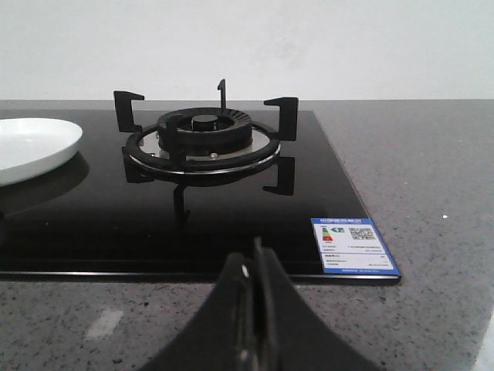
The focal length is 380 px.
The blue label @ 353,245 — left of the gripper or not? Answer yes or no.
No.

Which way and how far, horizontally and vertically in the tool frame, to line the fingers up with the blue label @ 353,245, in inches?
The gripper should go 2.8 inches right and 2.6 inches down.

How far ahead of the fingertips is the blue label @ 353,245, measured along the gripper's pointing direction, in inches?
5.3 inches from the fingertips.

